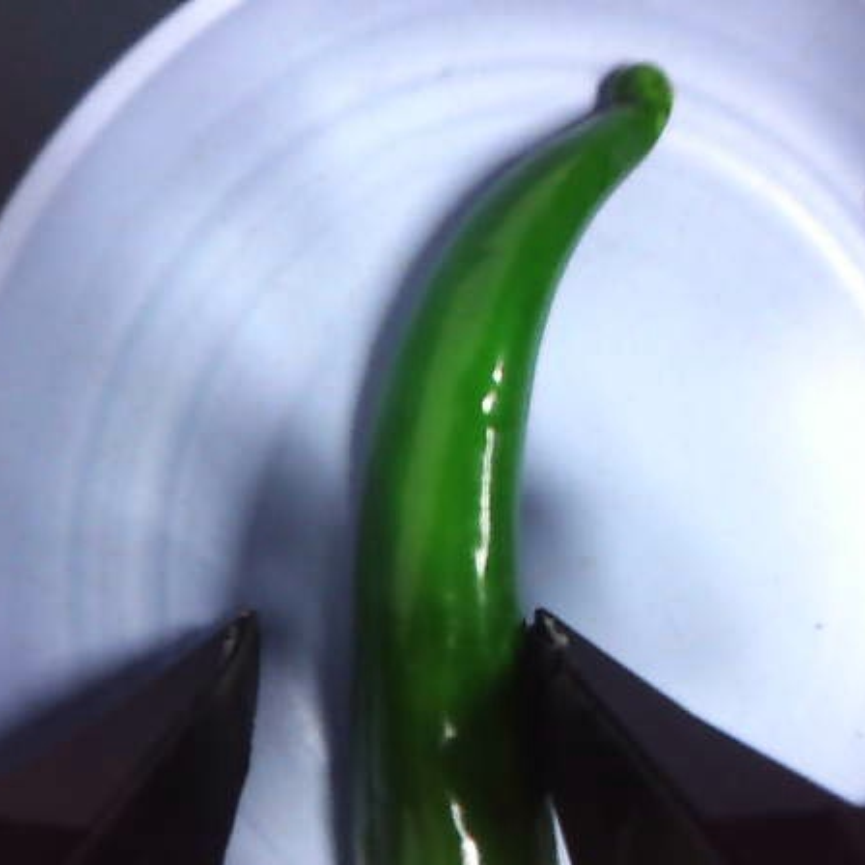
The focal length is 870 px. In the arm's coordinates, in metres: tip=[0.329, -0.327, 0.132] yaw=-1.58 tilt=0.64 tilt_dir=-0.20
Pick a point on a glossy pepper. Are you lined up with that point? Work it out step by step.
Glossy pepper: at (454, 848)
Where the gripper would land, going straight down: (394, 642)
Error right in the image ≈ 0.006 m
Error up in the image ≈ -0.027 m
Image right, in the arm's axes = (cos(yaw), sin(yaw)) = (cos(-1.58), sin(-1.58)) = (-0.009, -1.000)
Image up, in the arm's axes = (-sin(yaw), cos(yaw)) = (1.000, -0.009)
Move = error right × image right + error up × image up = 0.006 × (-0.009, -1.000) + (-0.027) × (1.000, -0.009) = (-0.027, -0.006) m
Goal = tip + move = (0.329, -0.327) + (-0.027, -0.006) = (0.302, -0.333) m
Distance to move = √((-0.027)² + (-0.006)²) = 0.028 m
Lined up (within 0.02 m)? 0.028 ≥ 0.02, so no
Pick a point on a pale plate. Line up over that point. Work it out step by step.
Pale plate: at (763, 468)
Where the gripper would land, going straight down: (394, 642)
Error right in the image ≈ 0.081 m
Error up in the image ≈ 0.038 m
Image right, in the arm's axes = (cos(yaw), sin(yaw)) = (cos(-1.58), sin(-1.58)) = (-0.009, -1.000)
Image up, in the arm's axes = (-sin(yaw), cos(yaw)) = (1.000, -0.009)
Move = error right × image right + error up × image up = 0.081 × (-0.009, -1.000) + 0.038 × (1.000, -0.009) = (0.037, -0.081) m
Goal = tip + move = (0.329, -0.327) + (0.037, -0.081) = (0.366, -0.408) m
Distance to move = √(0.037² + (-0.081)²) = 0.089 m
Lined up before moving (within 0.02 m)? 0.089 ≥ 0.02, so no
